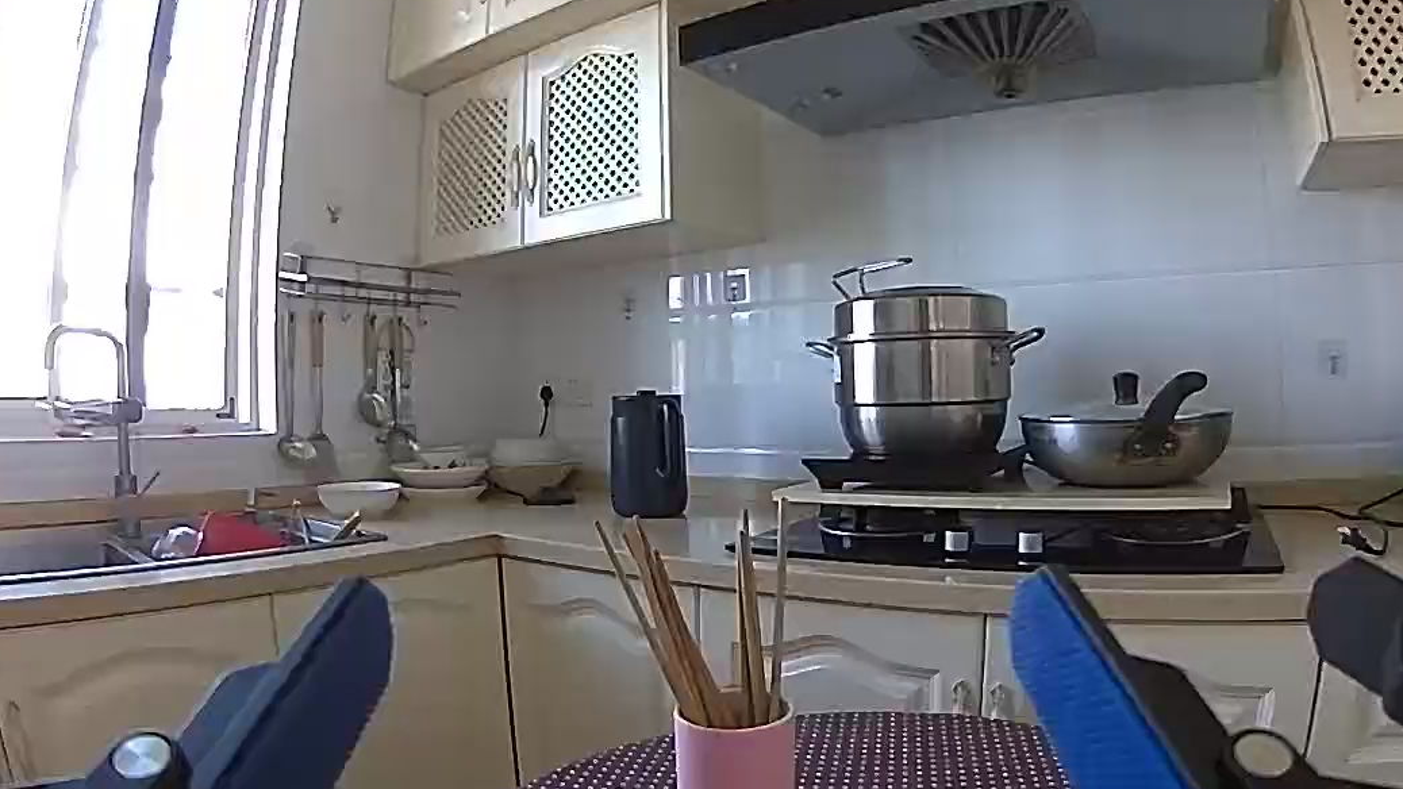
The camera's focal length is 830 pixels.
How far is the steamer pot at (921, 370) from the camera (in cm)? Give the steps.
Physical size ≈ 27.7 cm
Edges: (834, 335), (1008, 406)
Size in pixels = √((1008 − 834)² + (406 − 335)²) = 188 px
Depth = focal length × physical size ÷ size in pixels = 830 × 27.7 ÷ 188 = 122.3 cm
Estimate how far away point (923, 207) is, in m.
1.520
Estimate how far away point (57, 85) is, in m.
1.225
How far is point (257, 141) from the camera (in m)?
1.600
